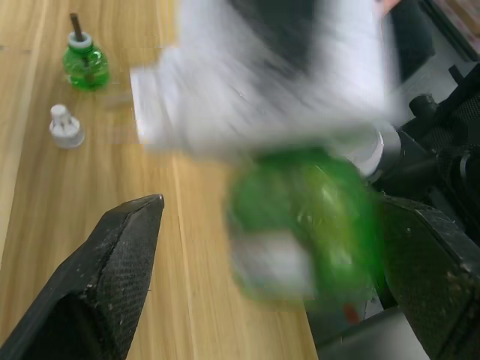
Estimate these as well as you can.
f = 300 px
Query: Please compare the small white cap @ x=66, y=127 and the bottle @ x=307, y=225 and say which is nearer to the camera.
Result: the bottle
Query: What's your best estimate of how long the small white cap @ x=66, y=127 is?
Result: ~0.05 m
